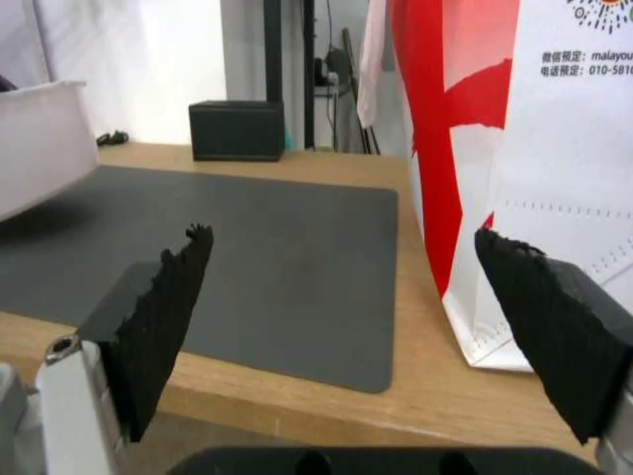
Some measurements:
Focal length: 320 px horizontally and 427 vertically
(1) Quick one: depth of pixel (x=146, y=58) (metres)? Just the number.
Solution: 0.870
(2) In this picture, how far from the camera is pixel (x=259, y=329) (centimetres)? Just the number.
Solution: 23.0
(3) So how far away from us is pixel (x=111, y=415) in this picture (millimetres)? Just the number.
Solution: 75
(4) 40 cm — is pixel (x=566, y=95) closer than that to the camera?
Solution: yes
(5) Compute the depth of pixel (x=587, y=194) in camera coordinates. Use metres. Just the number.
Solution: 0.189
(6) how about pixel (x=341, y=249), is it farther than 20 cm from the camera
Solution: yes
